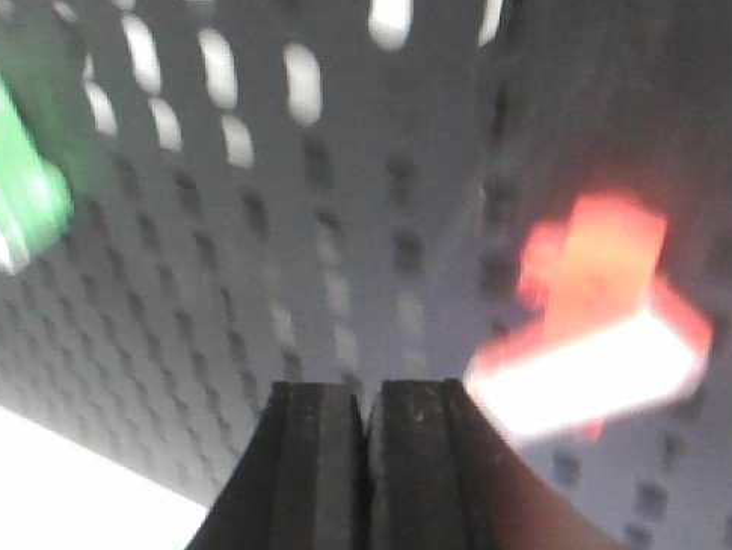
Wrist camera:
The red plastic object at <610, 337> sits 0.12 metres from the camera.
